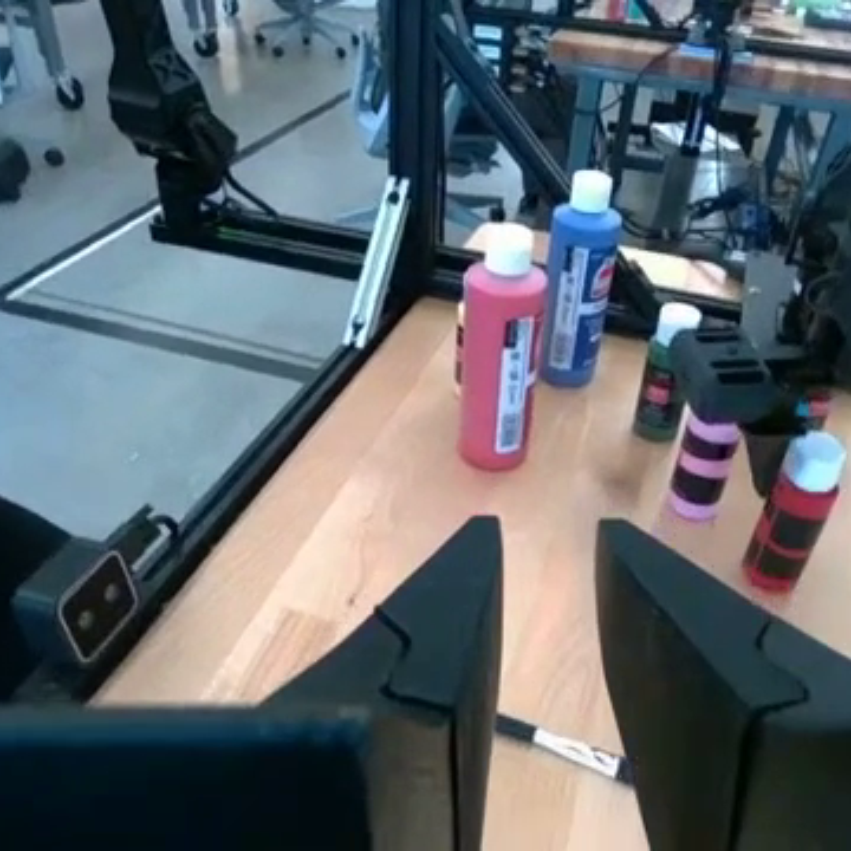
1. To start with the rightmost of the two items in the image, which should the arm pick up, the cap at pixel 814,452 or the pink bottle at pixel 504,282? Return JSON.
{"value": "the cap"}
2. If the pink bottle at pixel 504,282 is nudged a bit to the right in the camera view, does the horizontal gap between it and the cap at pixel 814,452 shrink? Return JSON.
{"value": "yes"}
